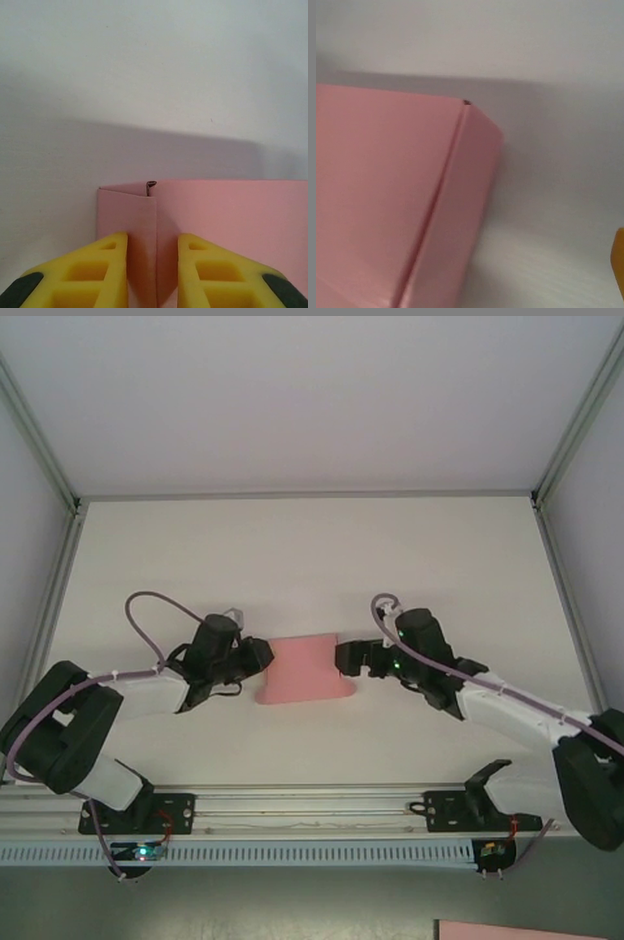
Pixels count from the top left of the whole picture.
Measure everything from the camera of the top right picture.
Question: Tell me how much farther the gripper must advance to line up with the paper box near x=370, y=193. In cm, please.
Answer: 5.8

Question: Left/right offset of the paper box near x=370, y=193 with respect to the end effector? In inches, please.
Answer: left: 1.7

